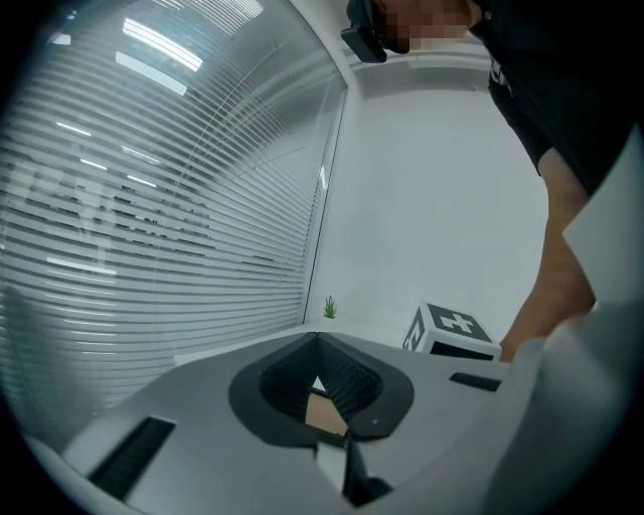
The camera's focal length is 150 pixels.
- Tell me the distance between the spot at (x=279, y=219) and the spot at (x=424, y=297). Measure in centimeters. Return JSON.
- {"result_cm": 74.0}
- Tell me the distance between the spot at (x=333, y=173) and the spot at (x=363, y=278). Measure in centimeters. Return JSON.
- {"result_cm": 63.0}
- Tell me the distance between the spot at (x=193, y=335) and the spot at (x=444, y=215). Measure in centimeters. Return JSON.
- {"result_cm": 112.1}
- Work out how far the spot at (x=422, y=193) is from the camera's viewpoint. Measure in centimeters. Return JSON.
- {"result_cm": 67.4}
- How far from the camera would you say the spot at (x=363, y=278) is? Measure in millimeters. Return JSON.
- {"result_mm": 728}
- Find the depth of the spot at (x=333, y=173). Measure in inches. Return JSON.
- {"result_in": 33.0}
